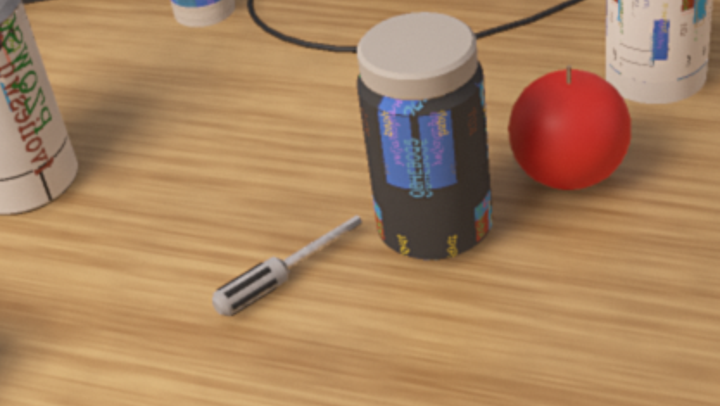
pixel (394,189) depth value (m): 0.613
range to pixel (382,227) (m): 0.642
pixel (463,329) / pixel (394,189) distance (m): 0.077
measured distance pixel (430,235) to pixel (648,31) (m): 0.184
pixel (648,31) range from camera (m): 0.697
